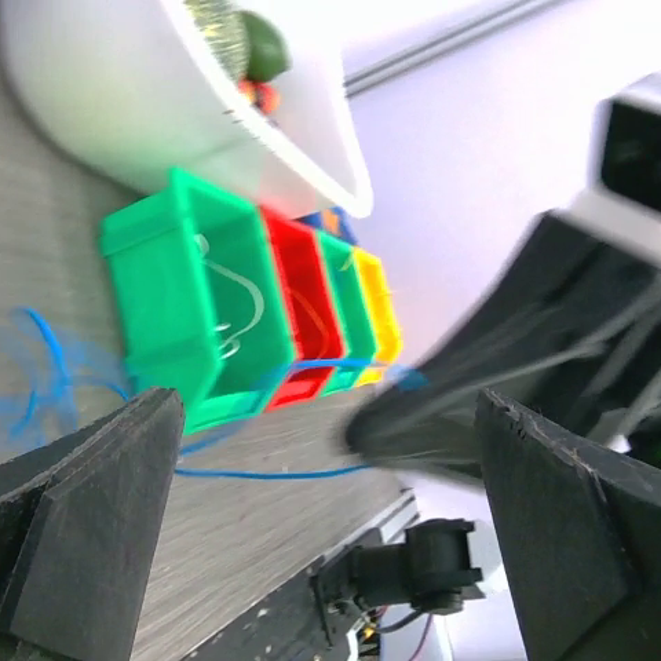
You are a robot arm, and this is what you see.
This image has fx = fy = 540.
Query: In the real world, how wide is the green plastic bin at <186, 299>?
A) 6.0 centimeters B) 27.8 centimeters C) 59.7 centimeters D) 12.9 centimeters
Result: D
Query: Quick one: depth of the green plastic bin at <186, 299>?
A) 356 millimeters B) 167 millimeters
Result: A
